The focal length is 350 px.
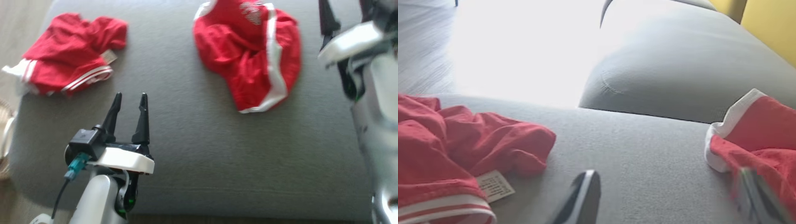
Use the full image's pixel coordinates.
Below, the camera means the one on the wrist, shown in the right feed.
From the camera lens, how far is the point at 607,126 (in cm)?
42.4

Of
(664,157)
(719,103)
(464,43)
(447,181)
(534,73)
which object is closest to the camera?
(447,181)

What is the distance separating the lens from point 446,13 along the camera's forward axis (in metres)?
2.193

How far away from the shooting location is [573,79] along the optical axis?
1.584 metres

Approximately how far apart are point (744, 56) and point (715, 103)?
30.9 centimetres

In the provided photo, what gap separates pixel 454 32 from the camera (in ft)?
6.288

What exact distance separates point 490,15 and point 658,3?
1263 mm

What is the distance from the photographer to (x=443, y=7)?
7.613ft

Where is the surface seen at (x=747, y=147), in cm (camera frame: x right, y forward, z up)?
(15.9, 34.8, -3.7)

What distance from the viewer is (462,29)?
1.983 m

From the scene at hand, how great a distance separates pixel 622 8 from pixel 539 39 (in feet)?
2.849

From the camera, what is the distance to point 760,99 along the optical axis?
361mm

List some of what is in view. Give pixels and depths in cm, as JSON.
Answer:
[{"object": "sewn label", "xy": [495, 187], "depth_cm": 28.6}]

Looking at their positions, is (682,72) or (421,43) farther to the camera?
(421,43)

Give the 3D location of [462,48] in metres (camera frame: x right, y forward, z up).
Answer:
(-0.587, 1.731, 0.277)

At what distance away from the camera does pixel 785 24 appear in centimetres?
111.6

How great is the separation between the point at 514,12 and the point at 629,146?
7.442ft

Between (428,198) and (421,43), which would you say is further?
(421,43)
